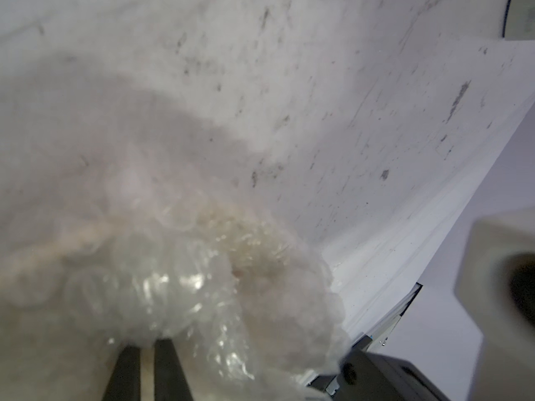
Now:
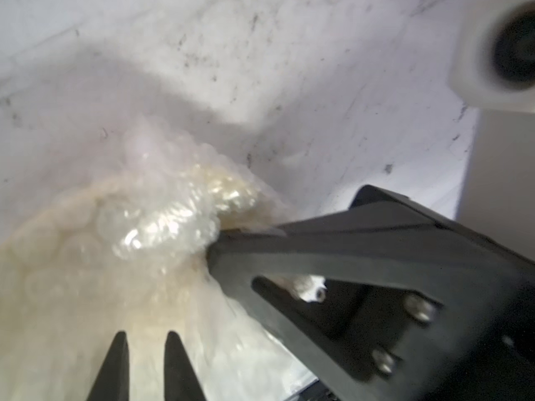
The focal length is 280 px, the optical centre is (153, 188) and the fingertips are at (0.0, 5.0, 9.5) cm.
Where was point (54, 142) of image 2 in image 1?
[15, 179]
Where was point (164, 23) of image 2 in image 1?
[159, 19]
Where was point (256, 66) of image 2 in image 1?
[265, 72]
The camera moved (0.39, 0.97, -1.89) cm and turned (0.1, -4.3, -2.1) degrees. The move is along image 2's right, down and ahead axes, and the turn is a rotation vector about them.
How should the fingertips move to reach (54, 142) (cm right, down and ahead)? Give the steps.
Match in image 1: (15, 179)
Lens distortion: small
With the camera's turn undone = (15, 179) rotated by (-0.1, 4.3, 2.1) degrees = (41, 175)
Disparity in y = 175 − 142 = 33 px
Pixels from centre = 175 − 188 = -13 px
Depth = (focal length × move down − pixels from centre × move ahead) / disparity = (280 × 0.97 − (-13) × (-1.89)) / 33 = (271.6 − 24.57) / 33 = 247.03 / 33 = 7.5 cm
Right of the camera = (x − centre x) × depth / focal length = (54 − 153) × 7.5 / 280 = -2.7 cm
Down from the camera = (y − centre y) × depth / focal length = (142 − 188) × 7.5 / 280 = -1.2 cm
Offset = (right, down, depth) − fingertips = (-2.7, -1.2, 7.5) − (0.0, 5.0, 9.5) = (-2.7, -6.2, -2.0) cm
If I closed now, would that point be between the fingertips? no
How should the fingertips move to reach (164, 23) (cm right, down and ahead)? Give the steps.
Match in image 1: (159, 19)
Lens distortion: small
With the camera's turn undone = (159, 19) rotated by (-0.1, 4.3, 2.1) degrees = (186, 19)
Disparity in x = 186 − 164 = 22 px
Pixels from centre = 186 − 153 = 33 px
Depth = (focal length × move right − pixels from centre × move ahead) / disparity = (280 × 0.39 − 33 × (-1.89)) / 22 = (109.2 − (-62.37)) / 22 = 171.57 / 22 = 7.8 cm
Right of the camera ≈ 0.3 cm
Down from the camera ≈ -4.3 cm
Offset = (right, down, depth) − fingertips = (0.3, -4.3, 7.8) − (0.0, 5.0, 9.5) = (0.3, -9.3, -1.7) cm
If I closed now, would that point be between the fingertips? no
